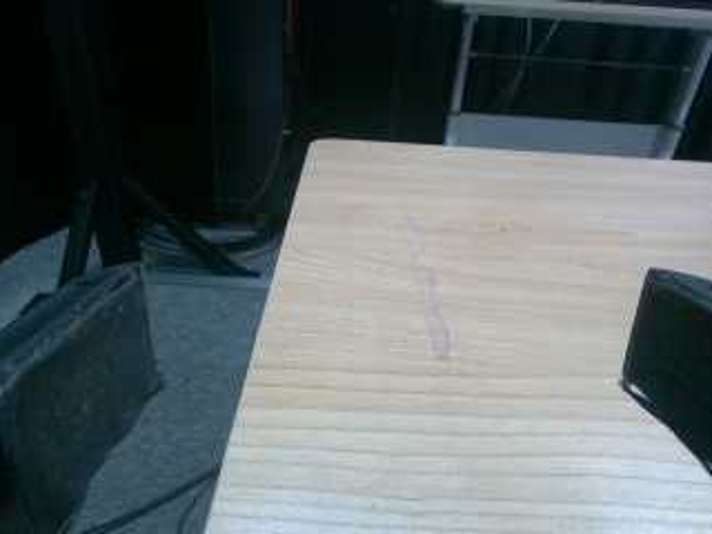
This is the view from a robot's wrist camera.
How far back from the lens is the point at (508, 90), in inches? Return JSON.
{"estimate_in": 56.5}

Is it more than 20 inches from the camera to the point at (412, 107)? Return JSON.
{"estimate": true}

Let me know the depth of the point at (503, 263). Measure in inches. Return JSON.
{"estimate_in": 12.8}

